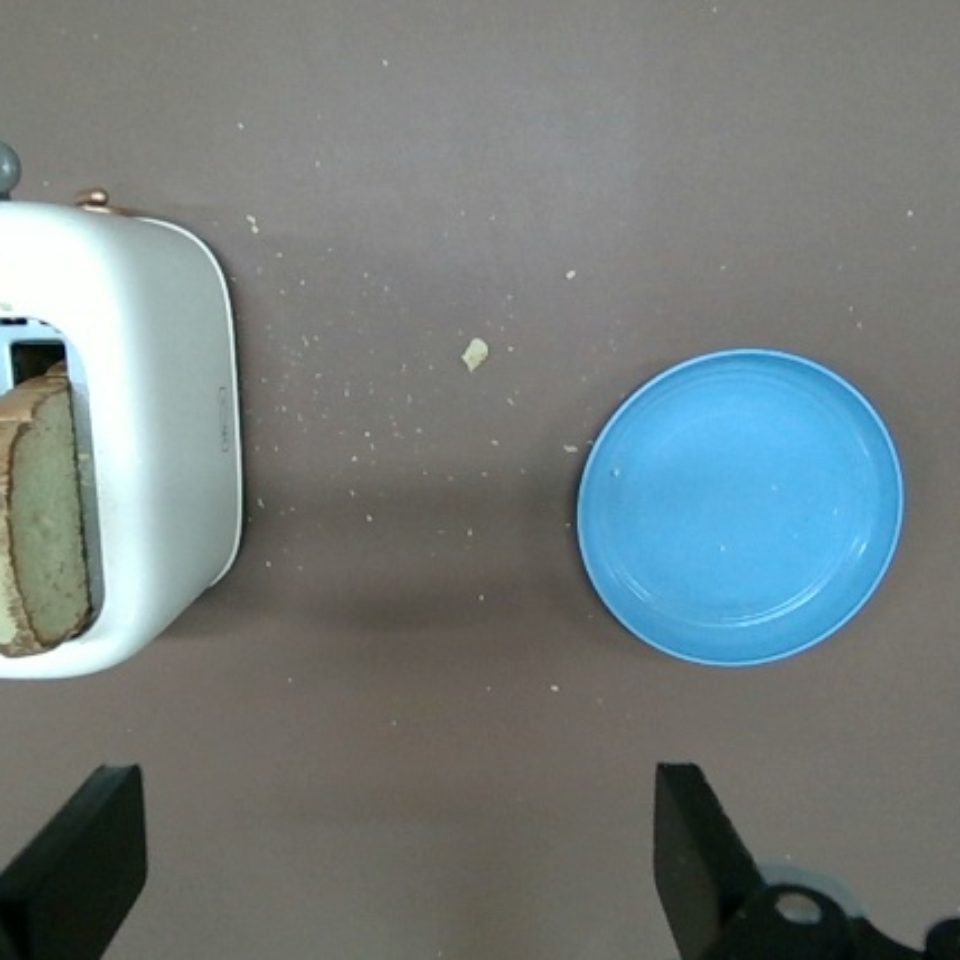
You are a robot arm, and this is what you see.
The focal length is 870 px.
Q: Is the target, the blue plate near x=741, y=491, left or right of where the fingers are?
A: Right
Q: The blue plate near x=741, y=491: how far above or below the gripper axis, as the wrist camera sees it?
A: Up by 0.6 cm
Q: How far does the hand need to go straight ahead to be even with the blue plate near x=741, y=491?
A: 38.0 cm
